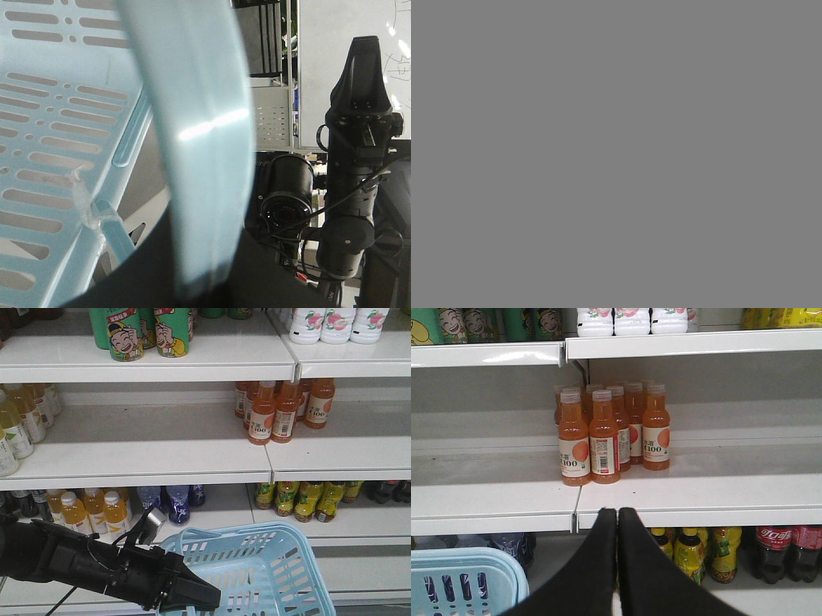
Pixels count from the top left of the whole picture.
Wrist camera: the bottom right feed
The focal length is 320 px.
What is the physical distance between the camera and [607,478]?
0.68 m

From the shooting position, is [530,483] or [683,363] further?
[683,363]

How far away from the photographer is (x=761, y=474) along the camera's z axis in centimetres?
70.6

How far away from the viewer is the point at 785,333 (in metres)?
0.46

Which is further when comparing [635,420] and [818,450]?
[818,450]

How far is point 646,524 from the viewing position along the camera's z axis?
1.913 ft

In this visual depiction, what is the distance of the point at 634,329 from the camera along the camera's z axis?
54.7 centimetres

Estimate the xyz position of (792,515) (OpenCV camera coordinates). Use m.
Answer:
(0.318, 0.113, 0.571)

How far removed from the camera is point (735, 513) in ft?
1.88

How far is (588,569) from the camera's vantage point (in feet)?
0.25

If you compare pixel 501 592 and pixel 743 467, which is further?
pixel 743 467

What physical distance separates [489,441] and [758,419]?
746mm

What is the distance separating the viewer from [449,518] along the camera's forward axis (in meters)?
0.58

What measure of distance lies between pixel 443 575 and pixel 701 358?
28.81 inches

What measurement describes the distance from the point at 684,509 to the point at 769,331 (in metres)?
0.32

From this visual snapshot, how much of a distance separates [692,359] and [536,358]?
1.564 ft

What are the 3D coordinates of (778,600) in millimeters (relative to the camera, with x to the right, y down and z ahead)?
(383, 345, 746)
